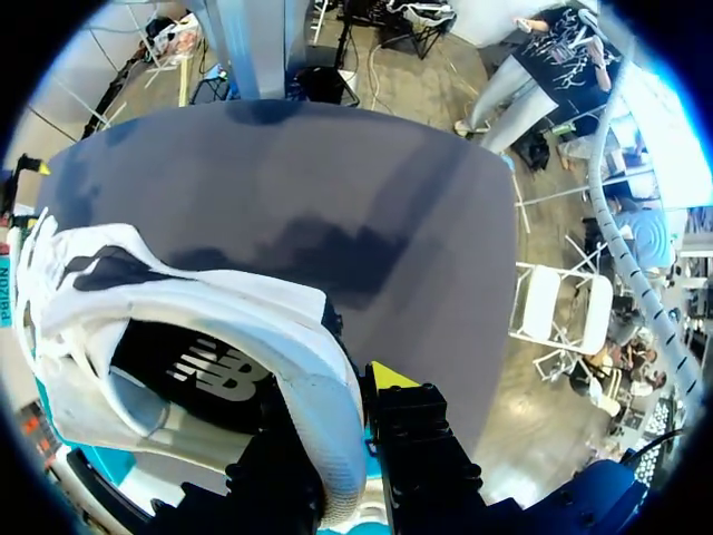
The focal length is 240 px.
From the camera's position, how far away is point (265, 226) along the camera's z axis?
37.0cm

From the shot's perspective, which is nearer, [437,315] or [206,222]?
[206,222]

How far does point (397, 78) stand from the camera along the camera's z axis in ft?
4.122

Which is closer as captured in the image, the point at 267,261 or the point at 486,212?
the point at 267,261

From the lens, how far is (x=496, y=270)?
1.538 ft

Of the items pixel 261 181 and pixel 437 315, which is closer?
pixel 261 181

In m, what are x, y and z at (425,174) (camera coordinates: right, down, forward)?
(0.141, -0.199, 0.431)

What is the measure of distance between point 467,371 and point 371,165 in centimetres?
47.8

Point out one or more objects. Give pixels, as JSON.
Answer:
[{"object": "dark insole", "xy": [202, 369]}]

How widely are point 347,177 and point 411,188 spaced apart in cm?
12.6

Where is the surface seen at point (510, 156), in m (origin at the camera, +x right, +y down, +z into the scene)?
(1.296, -0.968, 1.465)

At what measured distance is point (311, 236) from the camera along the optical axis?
386 millimetres

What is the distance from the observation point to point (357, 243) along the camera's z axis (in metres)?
0.402

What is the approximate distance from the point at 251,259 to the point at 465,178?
1.524 ft

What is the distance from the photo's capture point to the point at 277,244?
374mm

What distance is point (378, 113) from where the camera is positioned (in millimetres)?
412

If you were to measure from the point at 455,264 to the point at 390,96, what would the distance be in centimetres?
140.9

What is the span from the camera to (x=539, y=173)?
1562 millimetres
